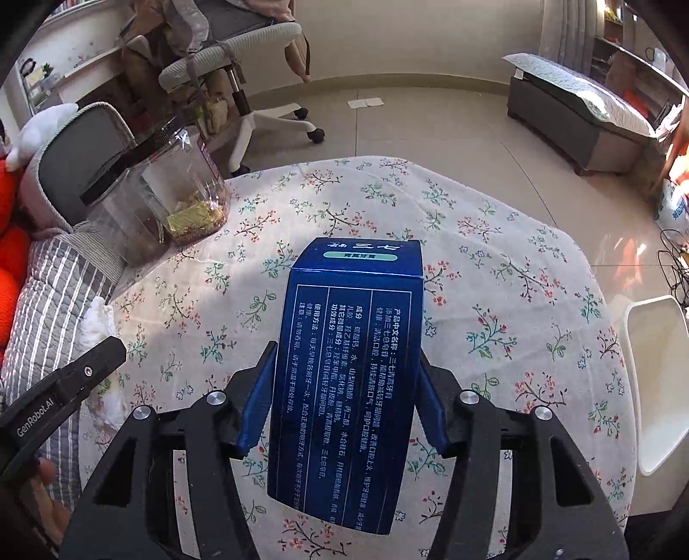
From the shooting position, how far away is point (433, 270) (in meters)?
0.24

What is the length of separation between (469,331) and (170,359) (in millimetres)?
293

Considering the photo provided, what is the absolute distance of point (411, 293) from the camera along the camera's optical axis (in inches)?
3.95

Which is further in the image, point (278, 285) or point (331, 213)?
point (331, 213)

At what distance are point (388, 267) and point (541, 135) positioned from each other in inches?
52.83

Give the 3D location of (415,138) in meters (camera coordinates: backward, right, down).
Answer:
(-0.859, 0.263, -0.527)

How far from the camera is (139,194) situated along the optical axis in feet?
0.82

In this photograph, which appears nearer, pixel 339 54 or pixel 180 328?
pixel 180 328

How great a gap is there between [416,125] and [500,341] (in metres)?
1.02

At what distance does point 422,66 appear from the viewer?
1132mm

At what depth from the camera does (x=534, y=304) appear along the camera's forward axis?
200 mm

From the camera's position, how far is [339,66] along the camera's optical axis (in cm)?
117.9

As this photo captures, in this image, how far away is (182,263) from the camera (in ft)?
0.99

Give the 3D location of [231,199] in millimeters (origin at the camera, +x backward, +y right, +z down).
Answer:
(-360, -169, -122)

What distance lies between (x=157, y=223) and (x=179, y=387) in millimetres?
232

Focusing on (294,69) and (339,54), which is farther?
(339,54)

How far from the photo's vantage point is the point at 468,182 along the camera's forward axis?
2.282 feet

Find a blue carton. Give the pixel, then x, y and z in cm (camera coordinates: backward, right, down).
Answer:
(345, 375), at (-9.7, 0.0, 3.6)

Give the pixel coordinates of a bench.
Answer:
(560, 118)
